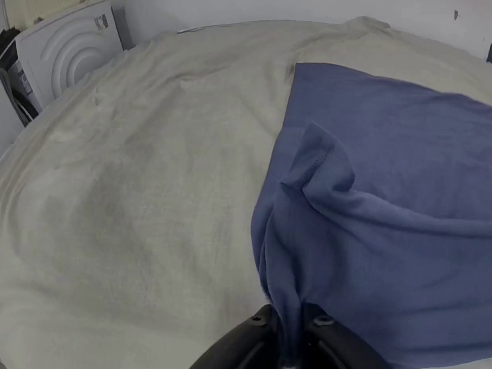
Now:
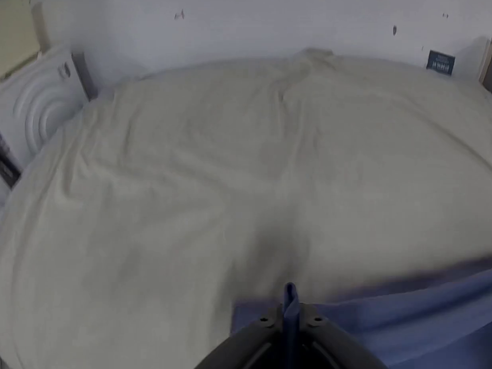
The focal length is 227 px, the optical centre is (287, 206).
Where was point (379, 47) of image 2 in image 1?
[438, 30]
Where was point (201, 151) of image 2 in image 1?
[226, 80]
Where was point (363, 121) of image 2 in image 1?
[430, 83]
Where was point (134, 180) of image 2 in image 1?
[136, 107]
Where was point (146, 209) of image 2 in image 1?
[138, 135]
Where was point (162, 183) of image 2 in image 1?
[167, 109]
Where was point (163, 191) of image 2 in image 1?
[165, 117]
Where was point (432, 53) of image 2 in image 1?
out of view
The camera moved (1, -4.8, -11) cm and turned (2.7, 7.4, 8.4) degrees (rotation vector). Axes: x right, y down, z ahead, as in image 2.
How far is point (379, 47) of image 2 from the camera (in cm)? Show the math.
In image 1: (438, 30)
Lens distortion: too large to triangulate
Depth by eye: about 84.9 cm
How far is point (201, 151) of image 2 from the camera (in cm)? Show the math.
In image 1: (226, 80)
Lens distortion: too large to triangulate
Depth by eye: about 38.4 cm
